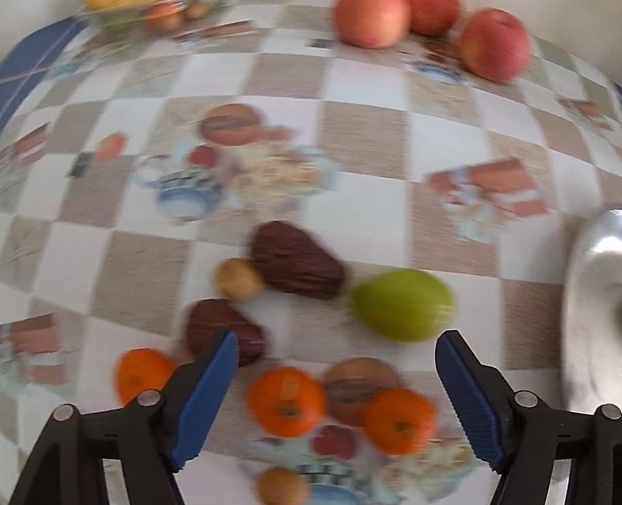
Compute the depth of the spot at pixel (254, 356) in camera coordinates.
about 15.5 cm

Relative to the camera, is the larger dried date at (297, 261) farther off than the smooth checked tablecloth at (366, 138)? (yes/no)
no

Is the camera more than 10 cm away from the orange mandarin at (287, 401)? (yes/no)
yes

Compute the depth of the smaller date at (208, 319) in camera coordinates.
about 14.9 cm

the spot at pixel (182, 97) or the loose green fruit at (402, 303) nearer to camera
the loose green fruit at (402, 303)

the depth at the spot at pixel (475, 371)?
about 7.3 cm

